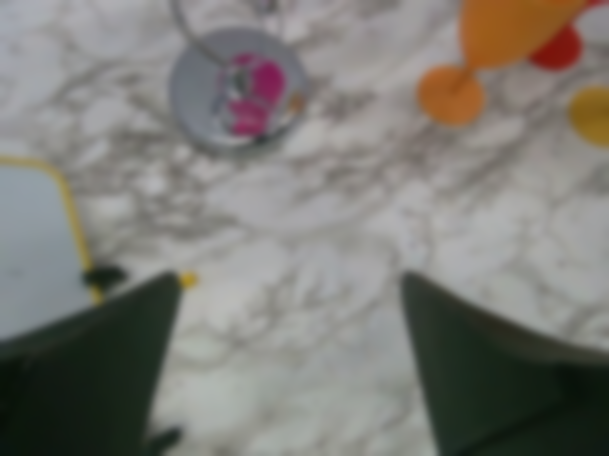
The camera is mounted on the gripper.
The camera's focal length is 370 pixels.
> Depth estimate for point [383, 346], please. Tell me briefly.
Roughly 34.9 centimetres from the viewpoint.
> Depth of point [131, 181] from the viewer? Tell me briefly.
The depth is 37.6 centimetres.
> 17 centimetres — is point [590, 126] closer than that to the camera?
Nope
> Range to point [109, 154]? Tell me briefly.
About 38.2 centimetres.
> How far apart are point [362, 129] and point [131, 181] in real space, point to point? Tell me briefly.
roughly 24.6 centimetres
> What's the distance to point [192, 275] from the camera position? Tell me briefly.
It's about 35.1 centimetres away.
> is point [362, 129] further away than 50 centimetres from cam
Nope
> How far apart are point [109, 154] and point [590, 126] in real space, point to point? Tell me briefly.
About 52.2 centimetres, straight-line.
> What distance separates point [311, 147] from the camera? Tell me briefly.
Maybe 39.3 centimetres.
